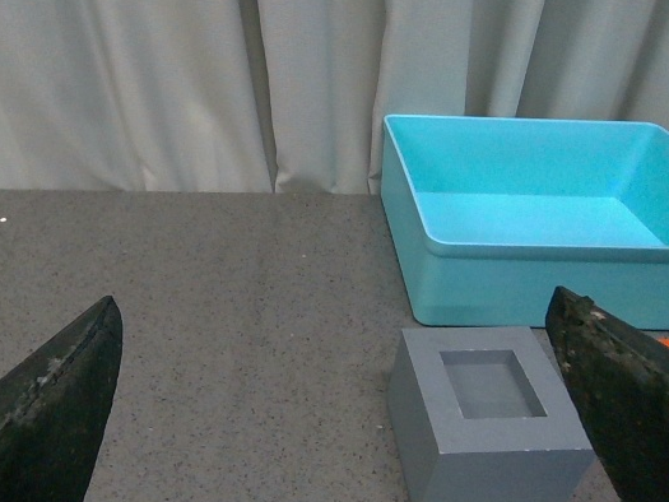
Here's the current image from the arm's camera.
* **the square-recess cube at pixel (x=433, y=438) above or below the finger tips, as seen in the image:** below
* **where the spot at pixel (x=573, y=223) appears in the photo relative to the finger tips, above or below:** above
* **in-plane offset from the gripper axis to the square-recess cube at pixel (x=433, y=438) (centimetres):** right: 7.5, down: 18.0
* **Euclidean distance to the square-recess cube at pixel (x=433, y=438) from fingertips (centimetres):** 22.1
